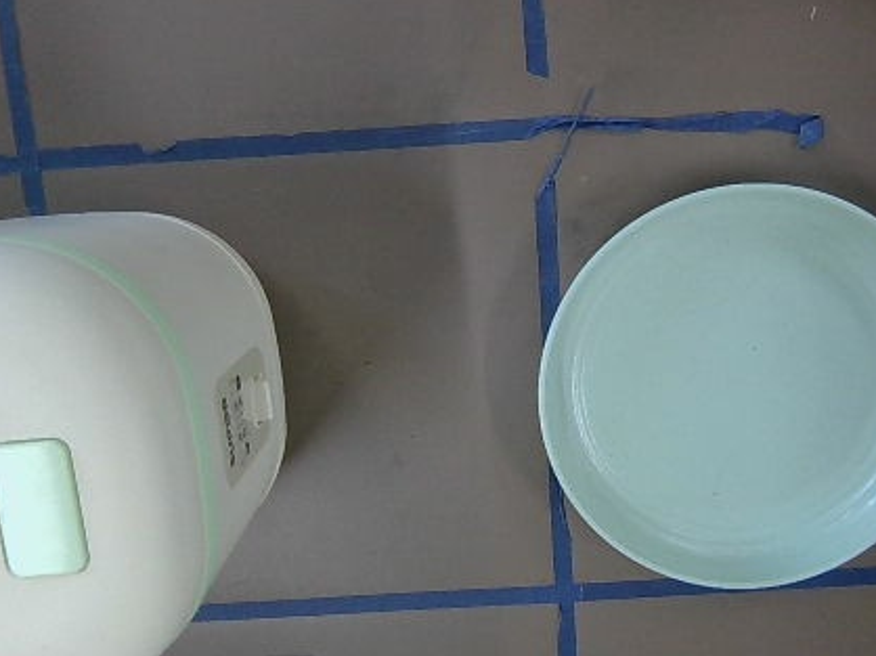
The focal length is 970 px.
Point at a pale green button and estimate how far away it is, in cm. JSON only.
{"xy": [32, 474], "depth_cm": 29.8}
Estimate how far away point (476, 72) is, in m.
0.453
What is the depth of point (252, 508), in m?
0.411
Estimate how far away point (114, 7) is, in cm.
44.7
